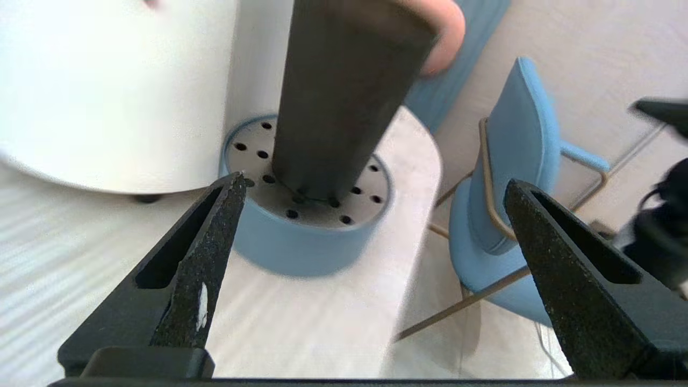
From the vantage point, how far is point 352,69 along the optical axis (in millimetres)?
162

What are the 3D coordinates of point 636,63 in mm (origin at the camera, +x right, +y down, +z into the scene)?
(833, -383, 991)

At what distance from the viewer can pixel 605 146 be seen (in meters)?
1.14

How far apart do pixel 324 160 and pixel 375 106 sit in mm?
46

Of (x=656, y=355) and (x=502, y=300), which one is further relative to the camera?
(x=502, y=300)

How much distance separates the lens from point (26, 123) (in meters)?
0.19

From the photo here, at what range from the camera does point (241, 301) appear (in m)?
0.21

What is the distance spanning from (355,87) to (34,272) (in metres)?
0.20

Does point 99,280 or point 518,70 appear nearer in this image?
point 99,280

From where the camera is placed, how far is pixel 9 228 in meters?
0.20

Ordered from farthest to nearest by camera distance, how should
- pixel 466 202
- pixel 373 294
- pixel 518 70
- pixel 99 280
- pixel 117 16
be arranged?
pixel 466 202, pixel 518 70, pixel 373 294, pixel 99 280, pixel 117 16

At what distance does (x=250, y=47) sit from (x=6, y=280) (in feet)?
0.59

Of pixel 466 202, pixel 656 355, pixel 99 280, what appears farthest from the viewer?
pixel 466 202

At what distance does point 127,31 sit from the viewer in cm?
15.8

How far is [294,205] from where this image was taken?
0.22 m

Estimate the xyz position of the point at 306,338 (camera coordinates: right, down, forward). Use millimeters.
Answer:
(-24, 86, 212)

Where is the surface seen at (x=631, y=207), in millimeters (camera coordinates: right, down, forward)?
(1006, 36, 1213)

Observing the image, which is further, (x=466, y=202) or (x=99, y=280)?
(x=466, y=202)

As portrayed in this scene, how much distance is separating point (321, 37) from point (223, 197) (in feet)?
0.30

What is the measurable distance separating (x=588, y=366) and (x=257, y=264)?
0.637 feet

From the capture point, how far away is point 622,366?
0.226 feet

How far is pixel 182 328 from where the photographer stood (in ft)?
0.26

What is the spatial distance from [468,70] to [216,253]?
1.10 m
